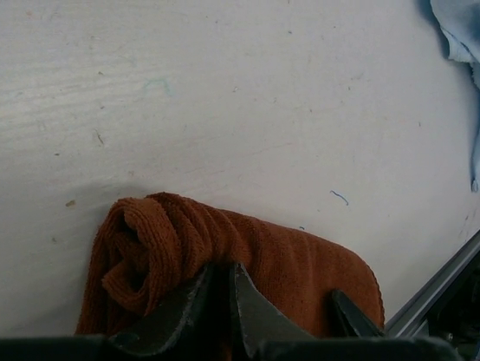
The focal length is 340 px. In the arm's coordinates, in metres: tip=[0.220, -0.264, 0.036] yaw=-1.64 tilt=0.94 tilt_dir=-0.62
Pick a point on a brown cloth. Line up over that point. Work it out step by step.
Brown cloth: at (154, 240)
Going straight down, the gripper lands at: (221, 266)
Error right in the picture ≈ -0.033 m
Error up in the picture ≈ 0.015 m
Picture right, in the arm's axes = (cos(yaw), sin(yaw)) = (cos(-1.64), sin(-1.64)) = (-0.069, -0.998)
Picture up, in the arm's axes = (-sin(yaw), cos(yaw)) = (0.998, -0.069)
Move = error right × picture right + error up × picture up = -0.033 × (-0.069, -0.998) + 0.015 × (0.998, -0.069) = (0.017, 0.032) m
New position = tip + move = (0.220, -0.264) + (0.017, 0.032) = (0.237, -0.232) m
Length of the move = √(0.017² + 0.032²) = 0.036 m
Lined up already (within 0.02 m)? 0.036 ≥ 0.02, so no
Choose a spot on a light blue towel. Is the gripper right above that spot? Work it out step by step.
Light blue towel: at (476, 26)
Going straight down, the gripper lands at: (221, 266)
Error right in the picture ≈ 0.289 m
Error up in the picture ≈ 0.182 m
Picture right, in the arm's axes = (cos(yaw), sin(yaw)) = (cos(-1.64), sin(-1.64)) = (-0.069, -0.998)
Picture up, in the arm's axes = (-sin(yaw), cos(yaw)) = (0.998, -0.069)
Move = error right × picture right + error up × picture up = 0.289 × (-0.069, -0.998) + 0.182 × (0.998, -0.069) = (0.162, -0.301) m
New position = tip + move = (0.220, -0.264) + (0.162, -0.301) = (0.382, -0.565) m
Length of the move = √(0.162² + (-0.301)²) = 0.342 m
Lined up (within 0.02 m)? 0.342 ≥ 0.02, so no
